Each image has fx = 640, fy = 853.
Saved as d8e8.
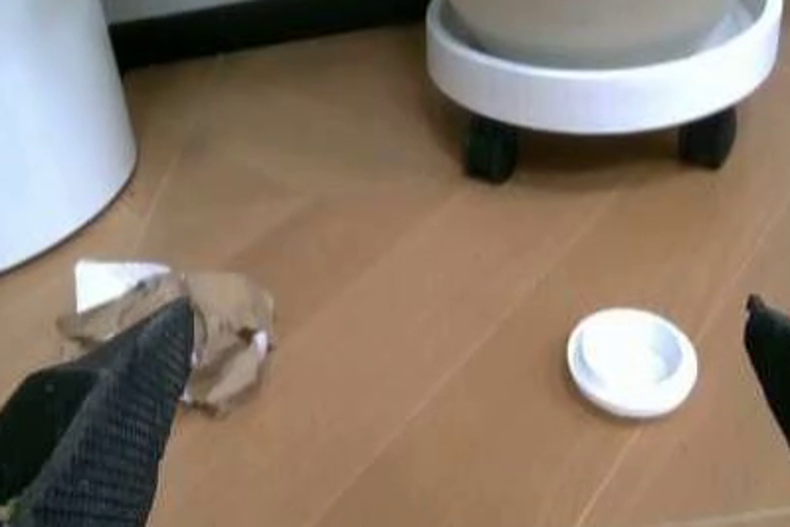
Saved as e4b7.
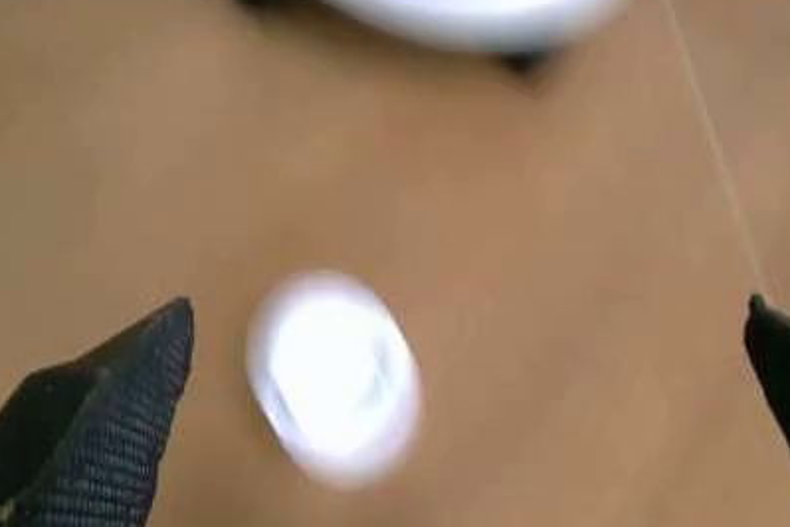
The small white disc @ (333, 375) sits 15.1 inches from the camera.
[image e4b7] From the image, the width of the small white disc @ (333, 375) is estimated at 3.7 inches.
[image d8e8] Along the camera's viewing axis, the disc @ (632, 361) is 19.3 inches out.
